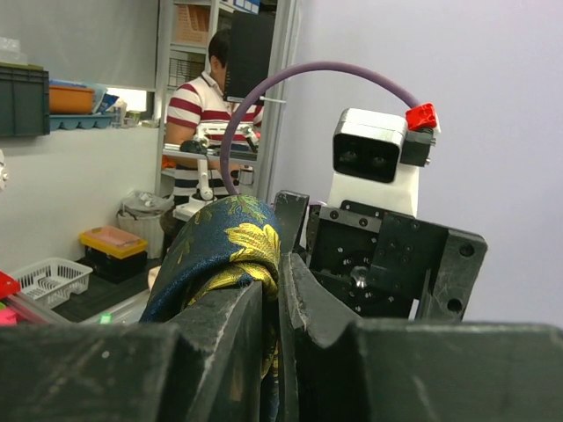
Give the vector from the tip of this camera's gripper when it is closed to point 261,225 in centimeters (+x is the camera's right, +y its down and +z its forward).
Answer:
(-0.2, -1.3, -2.7)

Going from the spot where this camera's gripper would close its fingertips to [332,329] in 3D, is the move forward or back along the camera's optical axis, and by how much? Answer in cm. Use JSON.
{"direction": "back", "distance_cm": 7.6}

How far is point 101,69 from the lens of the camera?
2.399 metres

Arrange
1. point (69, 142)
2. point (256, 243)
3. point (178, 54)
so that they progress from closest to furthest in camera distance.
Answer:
point (256, 243)
point (69, 142)
point (178, 54)

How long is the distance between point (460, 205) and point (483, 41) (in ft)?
0.845

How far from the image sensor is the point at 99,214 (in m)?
2.463

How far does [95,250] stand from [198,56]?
59.59 inches

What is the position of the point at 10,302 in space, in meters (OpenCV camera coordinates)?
(-0.603, 0.204, 0.835)

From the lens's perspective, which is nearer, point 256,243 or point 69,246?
point 256,243

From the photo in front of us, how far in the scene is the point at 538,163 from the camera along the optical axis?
22.79 inches

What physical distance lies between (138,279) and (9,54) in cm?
138.4

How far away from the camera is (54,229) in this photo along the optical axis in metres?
2.191

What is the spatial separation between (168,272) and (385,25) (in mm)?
658

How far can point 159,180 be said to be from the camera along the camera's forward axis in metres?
2.855

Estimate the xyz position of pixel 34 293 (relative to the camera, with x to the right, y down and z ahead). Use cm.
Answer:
(-132.5, 44.2, 202.3)

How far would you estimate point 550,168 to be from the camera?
573 mm

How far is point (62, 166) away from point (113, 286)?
75.5 cm

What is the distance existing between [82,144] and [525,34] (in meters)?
2.295

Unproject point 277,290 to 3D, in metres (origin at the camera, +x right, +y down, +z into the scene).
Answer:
(-0.001, 0.023, 0.111)

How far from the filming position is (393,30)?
0.638m

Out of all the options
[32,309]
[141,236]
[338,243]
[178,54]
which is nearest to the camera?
[338,243]

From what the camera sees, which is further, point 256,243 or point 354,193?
point 354,193

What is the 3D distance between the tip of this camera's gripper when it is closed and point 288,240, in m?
0.091

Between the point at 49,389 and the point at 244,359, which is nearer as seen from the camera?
the point at 49,389

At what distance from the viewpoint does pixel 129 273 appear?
2363 mm

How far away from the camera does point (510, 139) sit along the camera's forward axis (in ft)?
1.935

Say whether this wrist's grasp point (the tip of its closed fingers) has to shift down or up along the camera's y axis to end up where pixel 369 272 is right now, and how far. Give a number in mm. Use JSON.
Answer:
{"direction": "down", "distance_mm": 21}
